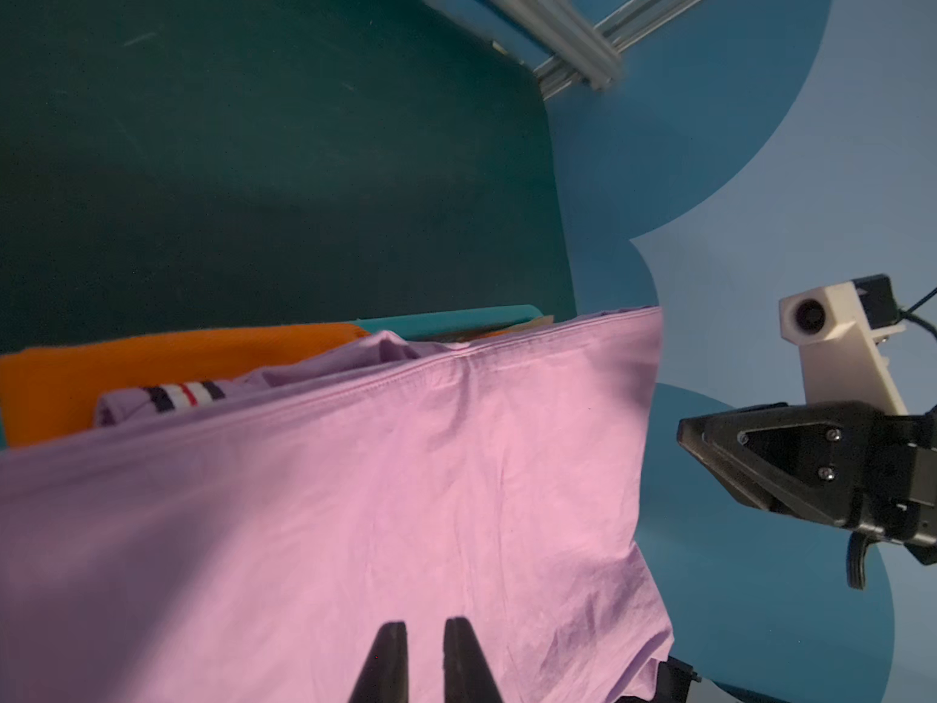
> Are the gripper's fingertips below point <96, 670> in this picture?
no
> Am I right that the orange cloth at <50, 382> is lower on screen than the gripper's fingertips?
no
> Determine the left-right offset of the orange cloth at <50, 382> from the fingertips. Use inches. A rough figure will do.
4 inches left
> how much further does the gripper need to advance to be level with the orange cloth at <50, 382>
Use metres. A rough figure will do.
0.04 metres
